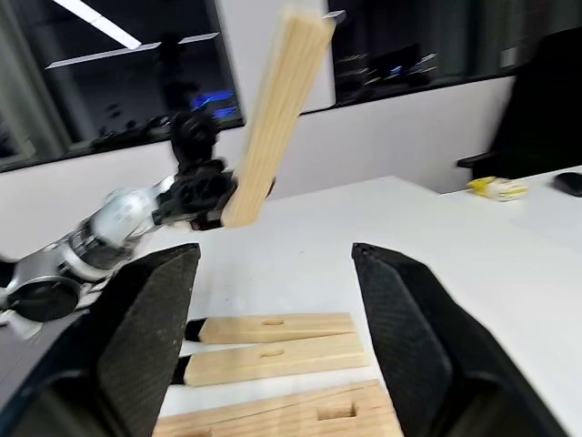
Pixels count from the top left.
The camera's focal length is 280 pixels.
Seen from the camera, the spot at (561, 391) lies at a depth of 10.0 inches.
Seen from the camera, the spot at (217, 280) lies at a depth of 20.6 inches.
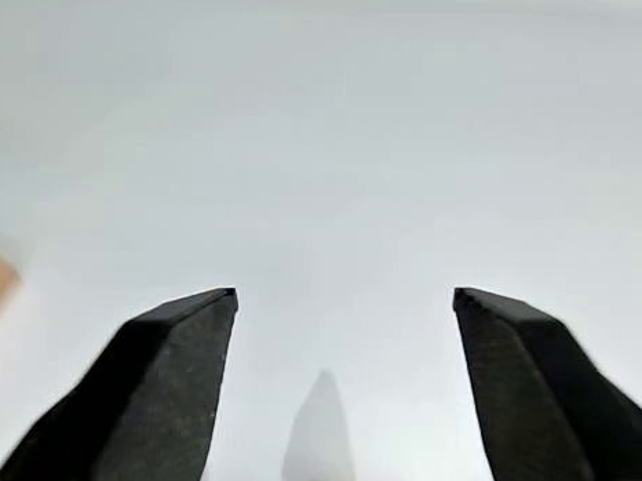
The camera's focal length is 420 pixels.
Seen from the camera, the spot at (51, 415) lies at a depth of 2.3 inches.
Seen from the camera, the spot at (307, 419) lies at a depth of 5.7 inches.
